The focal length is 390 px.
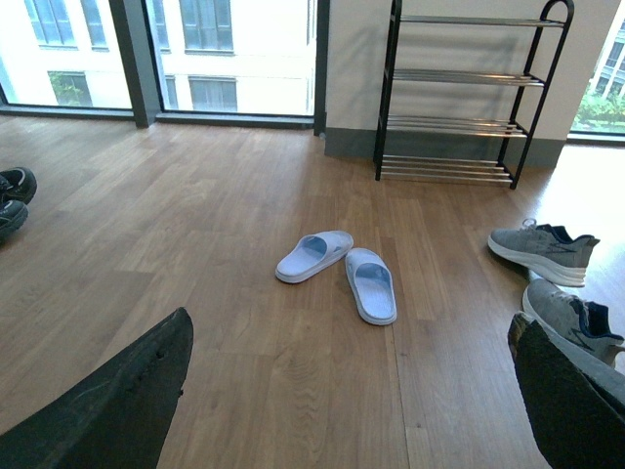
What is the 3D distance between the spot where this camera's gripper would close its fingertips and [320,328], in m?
0.698

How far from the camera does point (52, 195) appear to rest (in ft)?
4.188

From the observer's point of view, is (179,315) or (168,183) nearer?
(179,315)

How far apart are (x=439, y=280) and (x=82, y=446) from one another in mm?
918

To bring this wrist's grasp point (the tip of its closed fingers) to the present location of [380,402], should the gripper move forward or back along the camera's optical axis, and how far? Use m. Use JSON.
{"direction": "forward", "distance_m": 0.542}

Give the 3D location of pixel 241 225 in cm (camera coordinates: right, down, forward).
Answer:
(-20.3, -4.2, 112.7)

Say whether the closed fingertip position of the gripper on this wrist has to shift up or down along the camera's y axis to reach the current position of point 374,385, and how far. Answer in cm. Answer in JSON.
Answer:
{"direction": "down", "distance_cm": 23.0}

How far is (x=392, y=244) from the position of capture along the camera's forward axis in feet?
3.409

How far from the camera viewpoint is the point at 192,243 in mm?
1036

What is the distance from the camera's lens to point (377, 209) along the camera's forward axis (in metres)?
1.211

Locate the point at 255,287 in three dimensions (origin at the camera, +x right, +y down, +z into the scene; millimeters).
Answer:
(-128, 108, 883)

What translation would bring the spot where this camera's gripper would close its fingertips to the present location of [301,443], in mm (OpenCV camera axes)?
(-25, 283, 480)

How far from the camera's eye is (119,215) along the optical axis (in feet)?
3.821

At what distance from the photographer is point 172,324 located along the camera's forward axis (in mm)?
90

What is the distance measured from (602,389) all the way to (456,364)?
705 millimetres

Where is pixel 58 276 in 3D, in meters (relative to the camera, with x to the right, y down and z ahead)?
(-0.597, 0.085, 0.908)

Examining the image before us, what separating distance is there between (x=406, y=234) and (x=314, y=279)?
33.3 centimetres

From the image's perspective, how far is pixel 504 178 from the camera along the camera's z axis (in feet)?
4.709

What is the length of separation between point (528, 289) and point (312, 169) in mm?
877

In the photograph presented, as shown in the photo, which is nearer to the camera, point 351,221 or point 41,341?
point 41,341

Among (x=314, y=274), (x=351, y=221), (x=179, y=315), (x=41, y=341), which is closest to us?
(x=179, y=315)

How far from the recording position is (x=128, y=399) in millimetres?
72

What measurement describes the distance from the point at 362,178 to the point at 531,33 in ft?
2.508

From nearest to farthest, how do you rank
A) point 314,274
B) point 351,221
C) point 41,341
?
point 41,341 < point 314,274 < point 351,221

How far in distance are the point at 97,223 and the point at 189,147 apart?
68.5 centimetres

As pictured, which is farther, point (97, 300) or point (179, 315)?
point (97, 300)

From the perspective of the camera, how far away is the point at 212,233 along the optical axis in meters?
1.087
